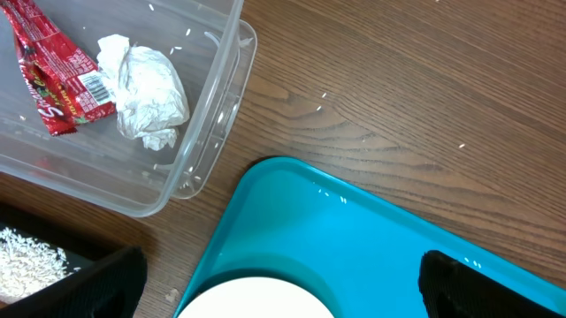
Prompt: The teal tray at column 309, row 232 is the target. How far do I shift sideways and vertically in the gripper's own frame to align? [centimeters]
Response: 2.8 cm right, 13.2 cm down

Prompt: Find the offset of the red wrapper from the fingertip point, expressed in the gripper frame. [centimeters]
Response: 18.5 cm left, 3.0 cm up, 17.3 cm forward

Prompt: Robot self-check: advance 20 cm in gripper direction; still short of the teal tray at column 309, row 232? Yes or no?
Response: no

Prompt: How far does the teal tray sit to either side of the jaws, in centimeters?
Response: 2.8 cm right

